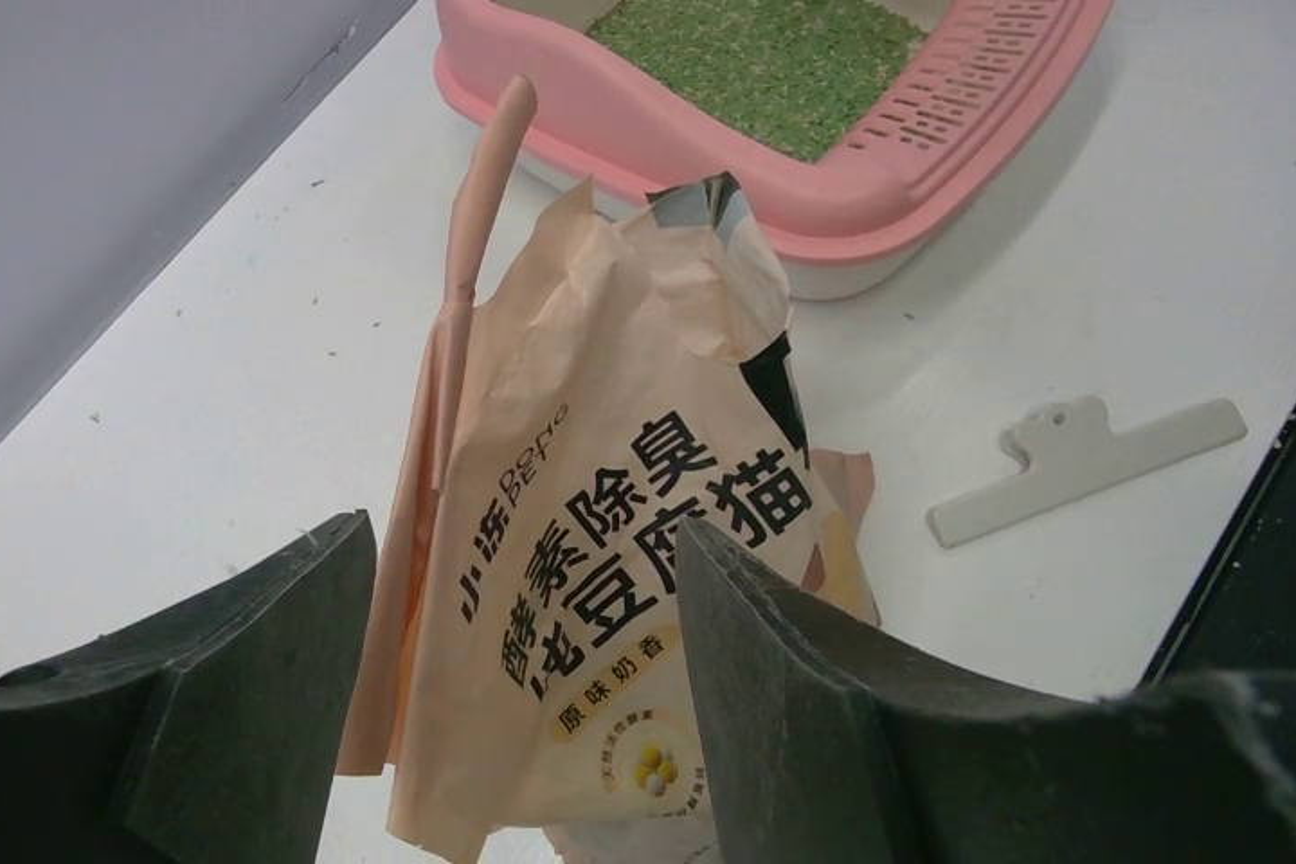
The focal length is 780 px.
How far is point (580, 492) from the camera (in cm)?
22.3
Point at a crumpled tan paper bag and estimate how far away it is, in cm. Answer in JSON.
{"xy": [623, 414], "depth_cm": 21.8}
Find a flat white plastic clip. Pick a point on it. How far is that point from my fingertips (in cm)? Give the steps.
Where the fingertips would meet: at (526, 528), depth ≈ 14.9 cm
Flat white plastic clip: at (1080, 468), depth ≈ 38.0 cm
Ahead = object depth − fingertip depth = 38.0 − 14.9 = 23.1 cm
Right of the fingertips ≈ 26.5 cm
Down from the fingertips ≈ -0.3 cm
Total distance = √(ahead² + right² + down²) = √(23.1² + 26.5² + (-0.3)²) = 35.2 cm
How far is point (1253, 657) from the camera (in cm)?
33.1
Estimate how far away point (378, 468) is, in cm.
49.8
